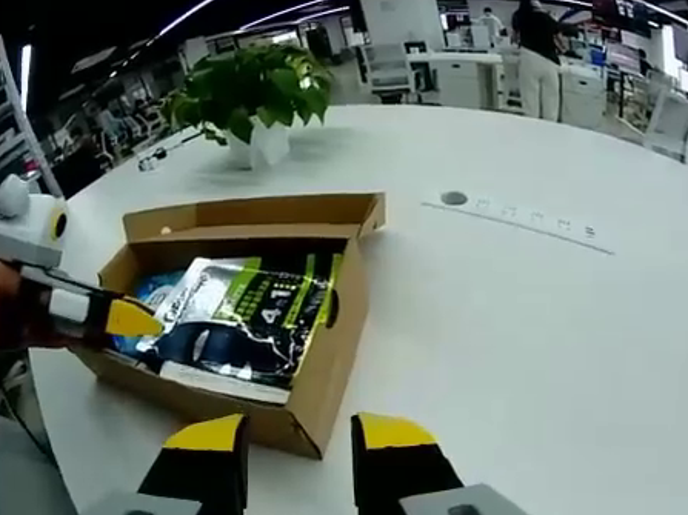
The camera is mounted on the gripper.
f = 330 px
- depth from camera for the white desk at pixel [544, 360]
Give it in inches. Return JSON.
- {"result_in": 9.2}
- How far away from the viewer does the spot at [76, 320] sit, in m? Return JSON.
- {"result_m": 0.188}
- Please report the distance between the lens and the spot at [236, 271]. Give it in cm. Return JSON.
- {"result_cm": 27.9}
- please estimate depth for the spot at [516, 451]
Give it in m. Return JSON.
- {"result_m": 0.181}
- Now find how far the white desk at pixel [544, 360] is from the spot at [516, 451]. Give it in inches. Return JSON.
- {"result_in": 3.4}
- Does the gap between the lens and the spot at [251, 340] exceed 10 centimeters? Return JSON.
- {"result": true}
